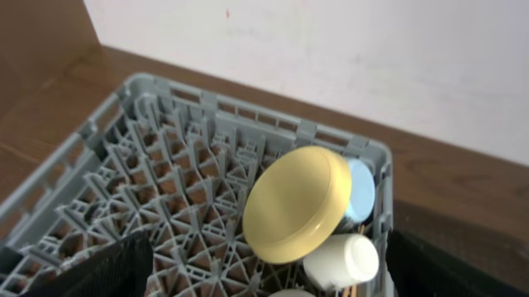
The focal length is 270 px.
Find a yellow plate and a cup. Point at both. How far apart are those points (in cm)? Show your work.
Yellow plate: pixel (298, 199), depth ≈ 35.4 cm
Cup: pixel (340, 264), depth ≈ 34.1 cm
Gap across the image ≈ 9.7 cm
Depth gap = 35.4 − 34.1 = 1.3 cm
Total distance = √(gap across the image² + depth gap²) = √(9.7² + 1.3²) = 9.8 cm
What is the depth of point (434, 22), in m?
0.46
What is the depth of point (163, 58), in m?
0.68
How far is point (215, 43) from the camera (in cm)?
60.5
